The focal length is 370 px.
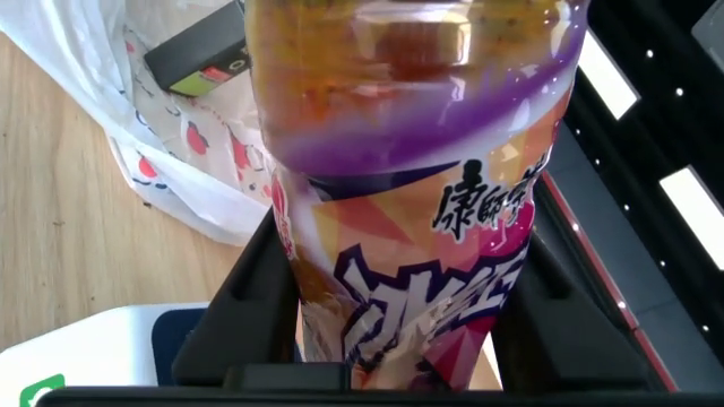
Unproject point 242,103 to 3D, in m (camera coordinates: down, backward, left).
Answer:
(-0.126, -0.463, 0.148)

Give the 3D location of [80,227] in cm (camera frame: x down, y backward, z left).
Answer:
(1.3, -19.4, 14.8)

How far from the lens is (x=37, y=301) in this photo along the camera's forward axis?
6.29 inches

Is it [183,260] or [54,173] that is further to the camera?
[183,260]

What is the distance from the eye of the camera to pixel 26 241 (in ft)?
0.546

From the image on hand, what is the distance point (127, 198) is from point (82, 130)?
0.047m

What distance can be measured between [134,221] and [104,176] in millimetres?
31

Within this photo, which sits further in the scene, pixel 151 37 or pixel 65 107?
pixel 151 37

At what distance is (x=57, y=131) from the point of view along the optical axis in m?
0.206

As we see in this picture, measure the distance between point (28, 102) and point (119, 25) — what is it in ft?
0.436

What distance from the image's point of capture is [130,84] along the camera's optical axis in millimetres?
274

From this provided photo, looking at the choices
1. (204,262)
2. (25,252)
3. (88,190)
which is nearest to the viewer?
(25,252)

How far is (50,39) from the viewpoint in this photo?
0.683ft

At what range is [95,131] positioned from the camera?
23.1cm

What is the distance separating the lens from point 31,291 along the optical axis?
0.521 ft

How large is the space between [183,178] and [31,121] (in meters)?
0.079

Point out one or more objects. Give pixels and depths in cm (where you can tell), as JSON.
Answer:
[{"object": "bottle", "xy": [413, 170]}, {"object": "scanner", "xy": [102, 351], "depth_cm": 13.4}]

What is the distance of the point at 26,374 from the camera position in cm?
13.7
